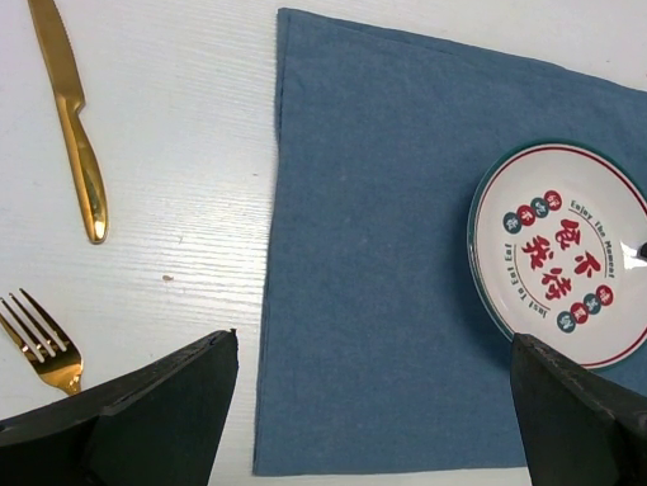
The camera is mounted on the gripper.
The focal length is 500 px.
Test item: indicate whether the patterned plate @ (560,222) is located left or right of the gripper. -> right
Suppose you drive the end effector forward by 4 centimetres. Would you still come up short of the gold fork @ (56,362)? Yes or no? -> yes
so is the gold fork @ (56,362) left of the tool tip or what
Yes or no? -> yes
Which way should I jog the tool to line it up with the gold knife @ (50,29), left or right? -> left
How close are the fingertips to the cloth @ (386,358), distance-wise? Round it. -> around 24 centimetres
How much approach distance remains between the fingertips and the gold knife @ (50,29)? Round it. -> around 28 centimetres
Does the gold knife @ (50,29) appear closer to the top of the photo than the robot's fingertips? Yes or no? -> yes
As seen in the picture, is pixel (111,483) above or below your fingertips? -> below
